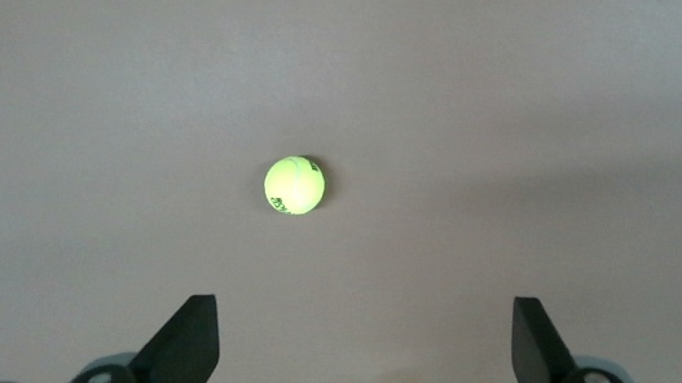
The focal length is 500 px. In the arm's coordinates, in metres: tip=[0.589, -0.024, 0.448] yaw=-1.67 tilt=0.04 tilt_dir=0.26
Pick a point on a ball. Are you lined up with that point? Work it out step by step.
Ball: pixel (295, 183)
Going straight down, the gripper lands at: (393, 168)
Gap right in the picture ≈ -0.112 m
Gap up in the picture ≈ -0.010 m
Picture right, in the arm's axes = (cos(yaw), sin(yaw)) = (cos(-1.67), sin(-1.67)) = (-0.099, -0.995)
Picture up, in the arm's axes = (-sin(yaw), cos(yaw)) = (0.995, -0.099)
Move = gap right × picture right + gap up × picture up = -0.112 × (-0.099, -0.995) + (-0.010) × (0.995, -0.099) = (0.001, 0.112) m
New position = tip + move = (0.589, -0.024) + (0.001, 0.112) = (0.590, 0.088) m
Distance to move = √(0.001² + 0.112²) = 0.112 m
Lined up (within 0.02 m)? 0.112 ≥ 0.02, so no
